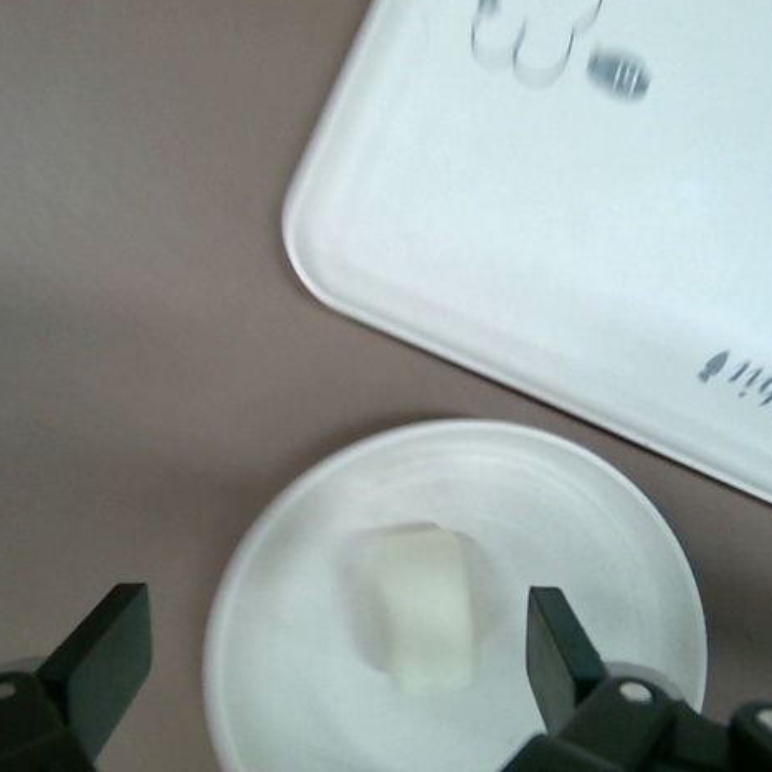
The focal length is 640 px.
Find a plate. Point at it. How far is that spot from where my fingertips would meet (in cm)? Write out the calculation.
Where the fingertips would meet: at (338, 624), depth ≈ 16.4 cm
Plate: at (275, 640), depth ≈ 24.9 cm
Ahead = object depth − fingertip depth = 24.9 − 16.4 = 8.5 cm
Right of the fingertips ≈ -3.0 cm
Down from the fingertips ≈ 3.8 cm
Distance = √(ahead² + right² + down²) = √(8.5² + (-3.0)² + 3.8²) = 9.8 cm
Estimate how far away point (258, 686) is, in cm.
24.6
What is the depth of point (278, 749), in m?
0.248
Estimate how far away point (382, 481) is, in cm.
25.1
